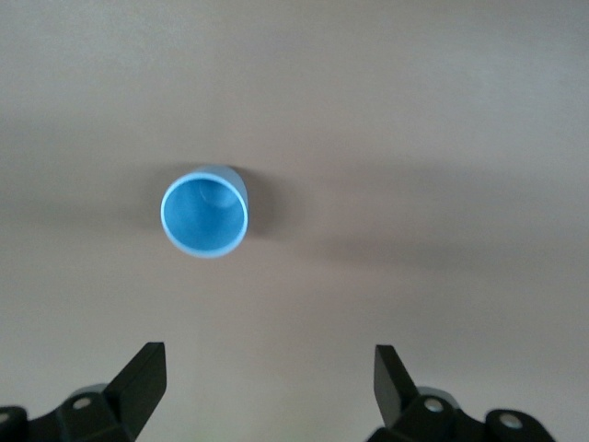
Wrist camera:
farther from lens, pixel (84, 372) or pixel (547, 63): pixel (84, 372)
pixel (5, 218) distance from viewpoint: 42.5 centimeters
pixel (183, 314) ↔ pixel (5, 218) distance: 24.2 centimeters
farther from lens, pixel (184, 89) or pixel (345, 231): pixel (345, 231)
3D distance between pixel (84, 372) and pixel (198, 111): 40.7 centimeters
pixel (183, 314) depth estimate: 47.9 centimeters
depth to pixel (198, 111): 39.0 centimeters
